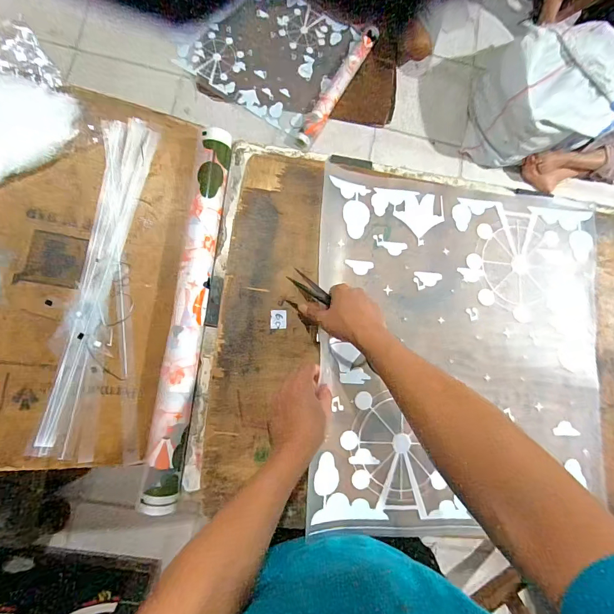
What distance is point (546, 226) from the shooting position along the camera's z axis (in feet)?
2.23

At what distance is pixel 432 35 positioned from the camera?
1471mm

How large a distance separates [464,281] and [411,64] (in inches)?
54.03

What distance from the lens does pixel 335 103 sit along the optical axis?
1.45 m

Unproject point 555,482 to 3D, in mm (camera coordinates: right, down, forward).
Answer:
(183, 129, 265)

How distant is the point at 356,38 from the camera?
59.47 inches

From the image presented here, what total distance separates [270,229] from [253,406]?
0.29 metres

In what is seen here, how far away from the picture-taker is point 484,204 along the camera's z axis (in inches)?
26.26

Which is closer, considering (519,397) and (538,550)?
(538,550)

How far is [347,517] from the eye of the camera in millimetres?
558

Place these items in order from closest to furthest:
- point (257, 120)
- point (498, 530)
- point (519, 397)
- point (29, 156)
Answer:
point (498, 530), point (29, 156), point (519, 397), point (257, 120)

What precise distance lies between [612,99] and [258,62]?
135.7 centimetres

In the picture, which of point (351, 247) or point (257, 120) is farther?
point (257, 120)

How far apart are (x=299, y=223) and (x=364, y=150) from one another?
104.2cm

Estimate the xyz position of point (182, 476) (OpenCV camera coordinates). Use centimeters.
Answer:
(-19.3, 26.2, 55.5)

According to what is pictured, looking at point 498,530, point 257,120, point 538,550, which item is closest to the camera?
point 538,550

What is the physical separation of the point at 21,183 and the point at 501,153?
1.62 metres

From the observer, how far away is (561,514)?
0.25 meters

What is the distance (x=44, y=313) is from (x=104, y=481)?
0.99 m

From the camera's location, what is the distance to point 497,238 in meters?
0.66

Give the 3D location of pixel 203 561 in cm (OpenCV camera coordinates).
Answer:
(-9.7, 23.7, 33.5)

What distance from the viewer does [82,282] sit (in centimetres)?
55.2

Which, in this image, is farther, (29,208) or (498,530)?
(29,208)
